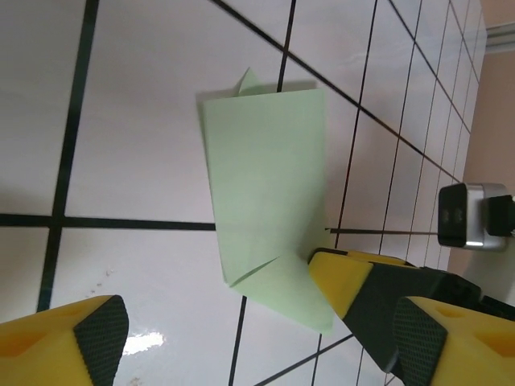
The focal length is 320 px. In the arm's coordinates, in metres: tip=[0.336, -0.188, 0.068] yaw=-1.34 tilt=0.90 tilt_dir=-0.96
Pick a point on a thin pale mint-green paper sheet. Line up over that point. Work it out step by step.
Thin pale mint-green paper sheet: at (265, 138)
Where the gripper would land: (151, 262)
Gap right in the picture ~ 0.070 m
Gap up in the picture ~ 0.050 m
Picture right, in the arm's axes = (cos(yaw), sin(yaw)) = (cos(-1.34), sin(-1.34)) = (0.229, -0.973)
Picture up, in the arm's axes = (-sin(yaw), cos(yaw)) = (0.973, 0.229)
Move = gap right * picture right + gap up * picture up = 0.070 * (0.229, -0.973) + 0.050 * (0.973, 0.229) = (0.065, -0.057) m
New position = tip + move = (0.336, -0.188) + (0.065, -0.057) = (0.401, -0.245) m
Distance to move = sqrt(0.065**2 + (-0.057)**2) = 0.086 m
Already lined up (within 0.02 m)? 0.086 >= 0.02, so no
